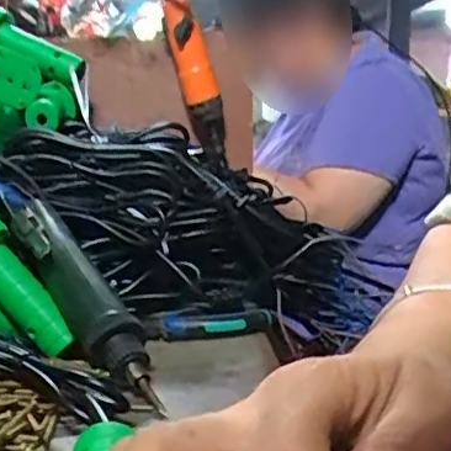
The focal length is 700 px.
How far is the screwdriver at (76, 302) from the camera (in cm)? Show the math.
Edge pixels: (32, 197), (164, 417)
Physical span across the view ≈ 19.2 cm
Apparent span = √((164 − 32)² + (417 − 197)²) = 257 px
Distance from the camera = focal length × physical span / apparent span = 700 × 19.2 / 257 = 52.3 cm
